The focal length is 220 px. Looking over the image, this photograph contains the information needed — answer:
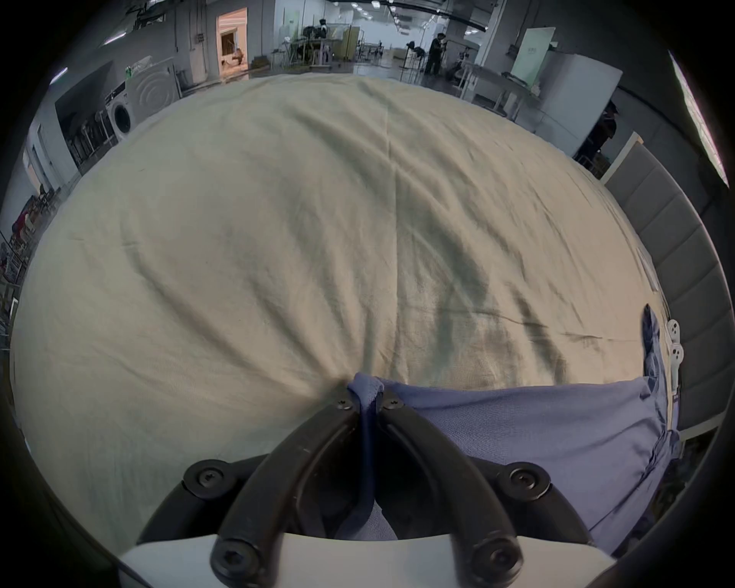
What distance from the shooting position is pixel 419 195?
0.473 ft

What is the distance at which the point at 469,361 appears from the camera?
0.108m

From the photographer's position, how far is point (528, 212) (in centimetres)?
17.3

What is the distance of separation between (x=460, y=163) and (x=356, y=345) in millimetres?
203

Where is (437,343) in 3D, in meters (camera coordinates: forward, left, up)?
(0.112, -0.038, -0.026)

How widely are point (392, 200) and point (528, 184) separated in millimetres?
216

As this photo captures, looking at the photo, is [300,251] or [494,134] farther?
[494,134]

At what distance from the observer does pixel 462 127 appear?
0.845 feet

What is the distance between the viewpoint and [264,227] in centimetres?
11.4

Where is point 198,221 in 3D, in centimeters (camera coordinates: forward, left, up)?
(11.0, 11.2, 4.8)

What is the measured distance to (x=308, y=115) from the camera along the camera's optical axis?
0.199m

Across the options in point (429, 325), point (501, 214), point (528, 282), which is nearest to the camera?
point (429, 325)

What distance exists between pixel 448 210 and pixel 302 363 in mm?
136

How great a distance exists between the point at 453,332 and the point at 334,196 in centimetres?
11.0

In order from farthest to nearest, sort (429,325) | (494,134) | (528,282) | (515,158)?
(494,134), (515,158), (528,282), (429,325)

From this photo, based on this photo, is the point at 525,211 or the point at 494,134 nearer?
the point at 525,211

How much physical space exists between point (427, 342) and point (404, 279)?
37 mm

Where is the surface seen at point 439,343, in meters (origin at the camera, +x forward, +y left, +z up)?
(0.112, -0.039, -0.026)

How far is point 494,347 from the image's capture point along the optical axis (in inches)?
4.46

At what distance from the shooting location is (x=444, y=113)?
28.3 centimetres

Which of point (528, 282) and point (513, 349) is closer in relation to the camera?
point (513, 349)

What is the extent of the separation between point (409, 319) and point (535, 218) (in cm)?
18.7

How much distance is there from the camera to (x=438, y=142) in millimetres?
201
